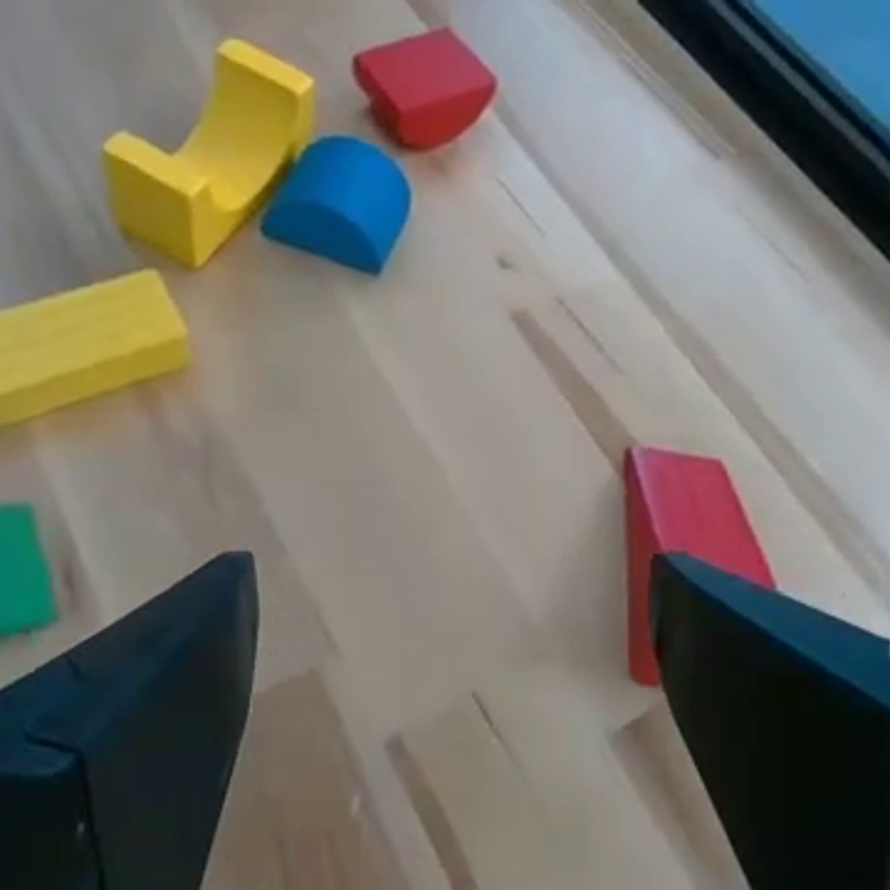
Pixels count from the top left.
- Do you know how wide the blue arch block at (339, 206) is (centimeters)? Leave out the unit.
= 3.6
- depth of the red block at (428, 85)
Give it in centimeters. Leave out the unit.
= 25.3
- What's the distance to the blue arch block at (339, 206) from the camera position (centimeters)? Leave out the unit.
= 22.4
